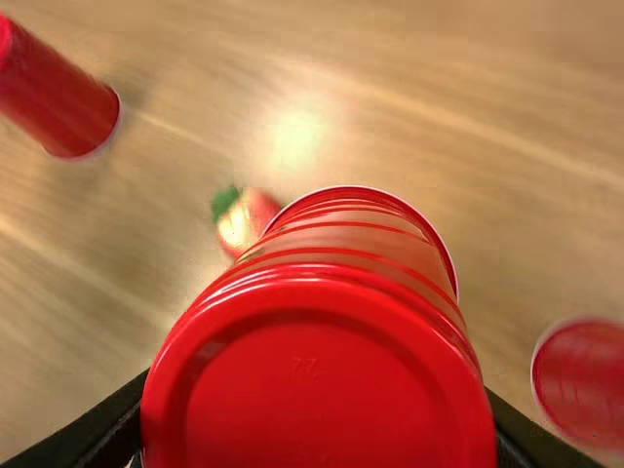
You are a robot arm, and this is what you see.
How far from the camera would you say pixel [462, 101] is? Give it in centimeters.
34.3 cm
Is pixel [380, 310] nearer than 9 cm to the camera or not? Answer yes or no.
yes
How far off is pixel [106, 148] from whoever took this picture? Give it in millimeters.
384 mm
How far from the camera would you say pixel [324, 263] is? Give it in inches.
2.6 in
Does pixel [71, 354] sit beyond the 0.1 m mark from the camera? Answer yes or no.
yes
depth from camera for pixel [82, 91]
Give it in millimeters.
348 mm
